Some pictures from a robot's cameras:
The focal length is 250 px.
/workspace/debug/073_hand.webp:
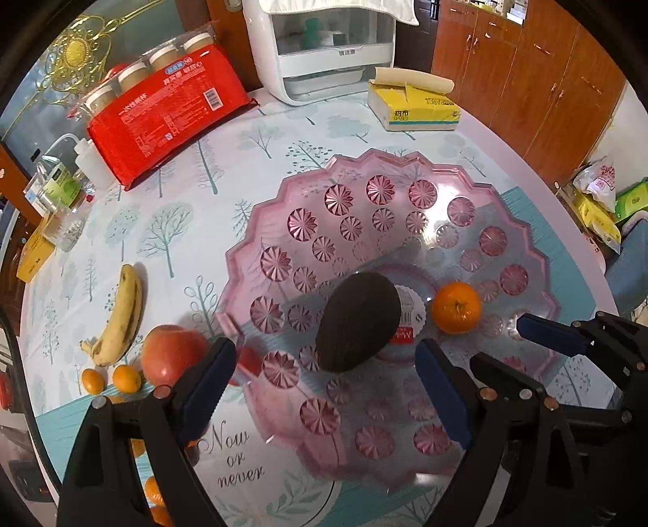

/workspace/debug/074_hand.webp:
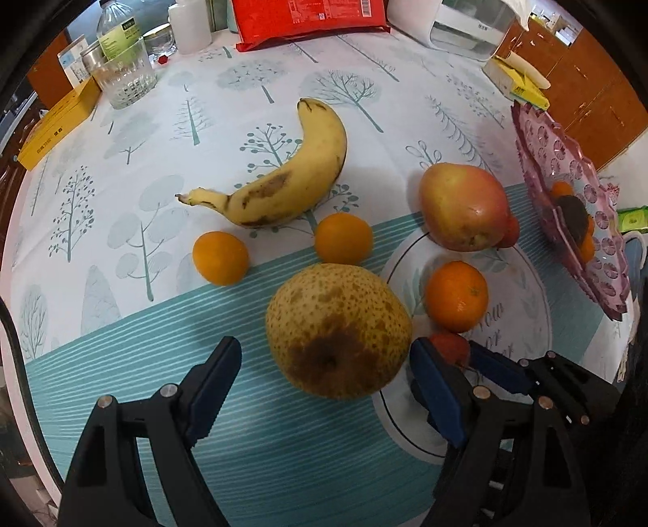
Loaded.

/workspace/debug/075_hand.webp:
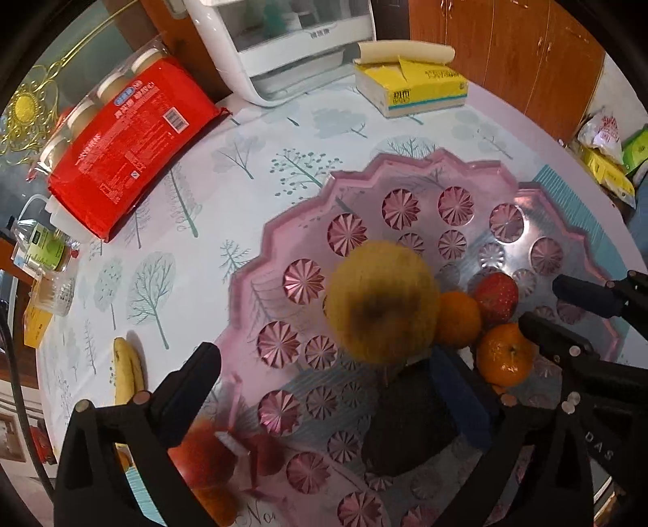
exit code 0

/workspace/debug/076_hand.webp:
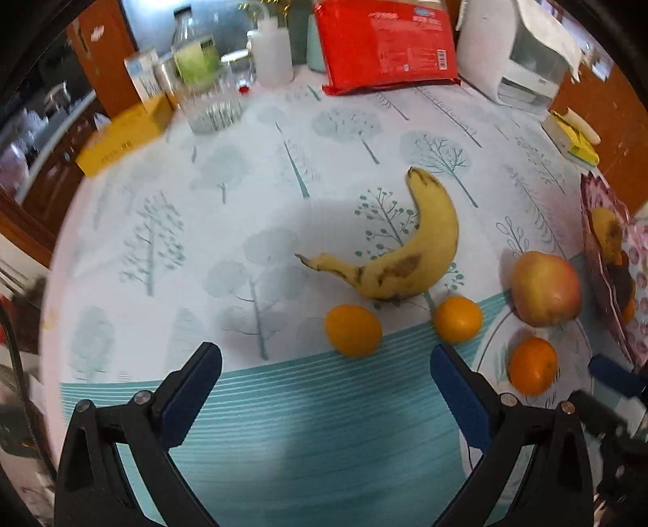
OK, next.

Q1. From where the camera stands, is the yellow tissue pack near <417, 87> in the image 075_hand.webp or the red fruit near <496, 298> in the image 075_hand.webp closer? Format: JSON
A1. {"answer": "red fruit"}

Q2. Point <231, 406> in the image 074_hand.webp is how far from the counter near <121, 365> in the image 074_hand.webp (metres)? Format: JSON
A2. {"answer_m": 0.092}

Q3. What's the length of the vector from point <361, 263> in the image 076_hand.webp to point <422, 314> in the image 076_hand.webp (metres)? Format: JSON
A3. {"answer_m": 0.061}

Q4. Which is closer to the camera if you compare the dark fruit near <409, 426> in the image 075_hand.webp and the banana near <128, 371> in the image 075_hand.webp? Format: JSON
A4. {"answer": "dark fruit"}

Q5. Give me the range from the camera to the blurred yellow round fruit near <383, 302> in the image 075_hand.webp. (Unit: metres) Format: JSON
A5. {"answer_m": 0.117}

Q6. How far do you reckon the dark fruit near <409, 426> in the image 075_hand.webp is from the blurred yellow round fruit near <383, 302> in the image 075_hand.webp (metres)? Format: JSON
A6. {"answer_m": 0.069}

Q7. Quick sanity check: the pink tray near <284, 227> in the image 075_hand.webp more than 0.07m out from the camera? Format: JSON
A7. {"answer": true}

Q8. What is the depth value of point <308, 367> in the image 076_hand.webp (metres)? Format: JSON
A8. {"answer_m": 0.161}

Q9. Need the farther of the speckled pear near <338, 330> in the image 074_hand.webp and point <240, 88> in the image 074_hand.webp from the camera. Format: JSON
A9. {"answer": "point <240, 88> in the image 074_hand.webp"}

